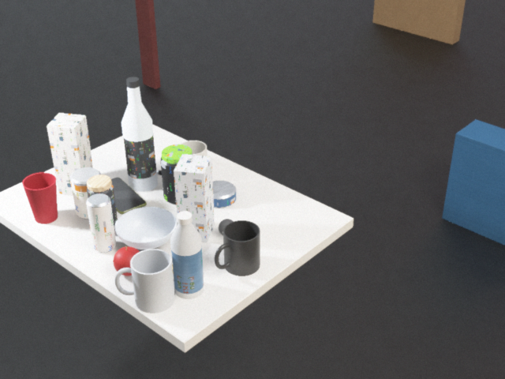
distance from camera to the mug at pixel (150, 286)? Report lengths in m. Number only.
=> 1.48
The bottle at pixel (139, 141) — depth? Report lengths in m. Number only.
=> 1.83
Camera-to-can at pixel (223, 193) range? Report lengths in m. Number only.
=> 1.83
